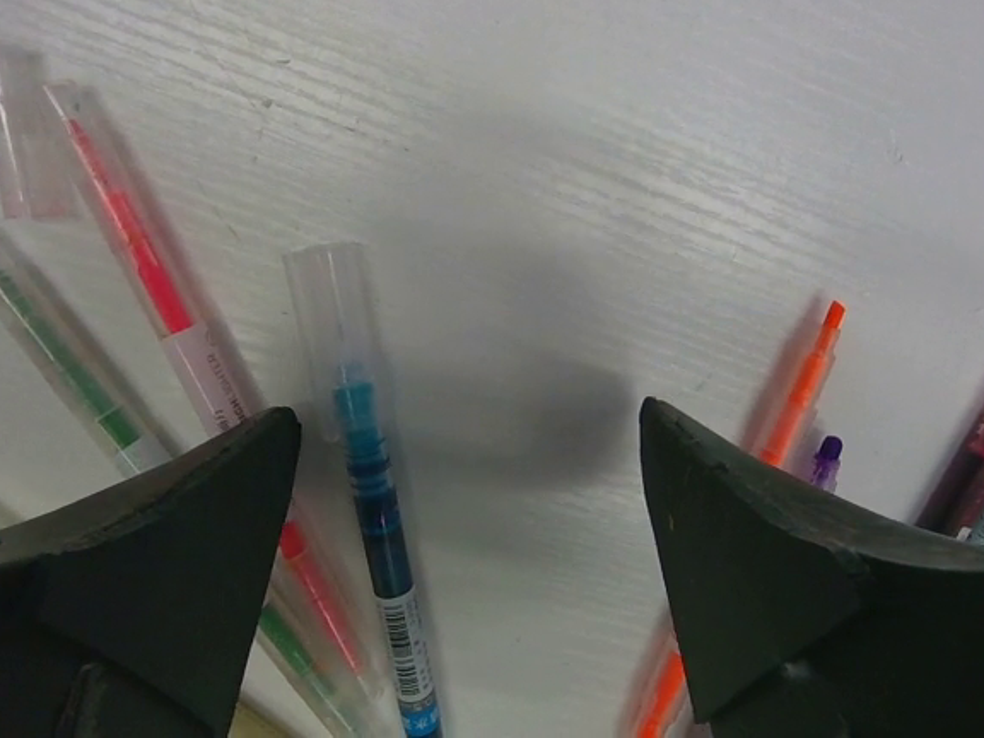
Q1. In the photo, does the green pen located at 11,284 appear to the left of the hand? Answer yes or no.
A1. Yes

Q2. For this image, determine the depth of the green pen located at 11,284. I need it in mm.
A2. 139 mm

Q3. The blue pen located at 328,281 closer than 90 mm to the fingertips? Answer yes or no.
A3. Yes

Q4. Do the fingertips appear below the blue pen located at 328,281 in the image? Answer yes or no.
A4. Yes

